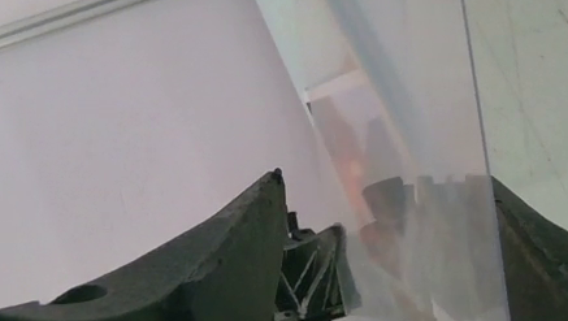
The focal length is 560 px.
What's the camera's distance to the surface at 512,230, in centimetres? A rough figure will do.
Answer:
It's roughly 10 centimetres from the lens.
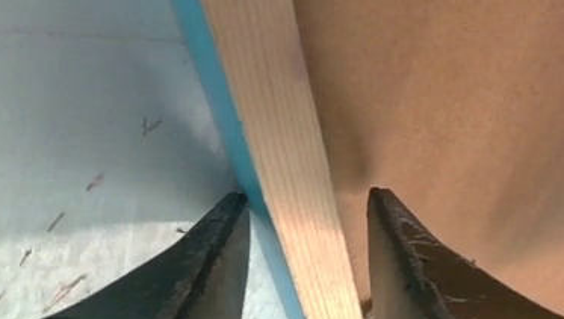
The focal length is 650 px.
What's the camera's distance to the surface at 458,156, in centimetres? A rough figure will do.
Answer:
It's roughly 17 centimetres from the lens.
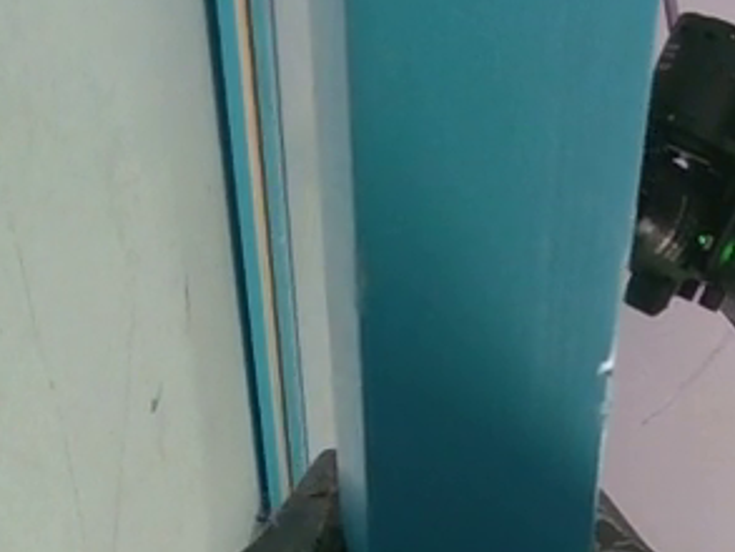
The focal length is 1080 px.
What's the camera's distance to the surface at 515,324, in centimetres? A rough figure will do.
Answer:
It's roughly 8 centimetres from the lens.
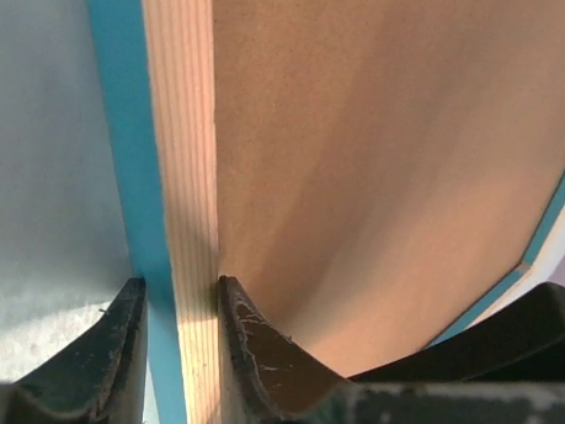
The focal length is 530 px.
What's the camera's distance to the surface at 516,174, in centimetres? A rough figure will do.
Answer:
It's roughly 35 centimetres from the lens.
